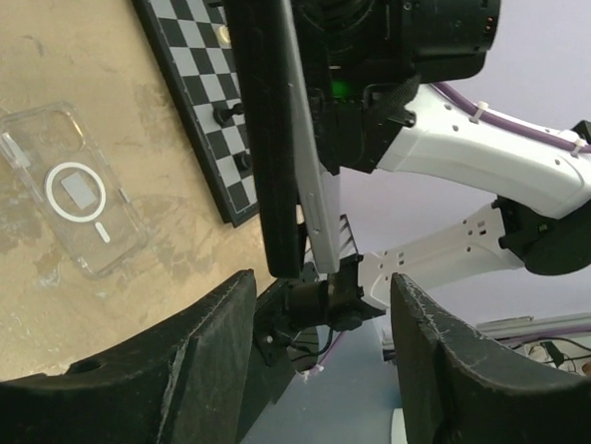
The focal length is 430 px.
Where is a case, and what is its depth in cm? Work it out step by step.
Position in the image: (47, 145)
Edges: (24, 112), (125, 258)
Size in pixels = sqrt((125 - 24)^2 + (258 - 112)^2) = 178 px
True size ≈ 15.0 cm
Distance from the camera = focal length * true size / size in pixels = 430 * 15.0 / 178 = 36.2 cm
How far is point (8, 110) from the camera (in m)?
0.34
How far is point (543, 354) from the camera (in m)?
0.82
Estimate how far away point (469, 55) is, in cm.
25.4
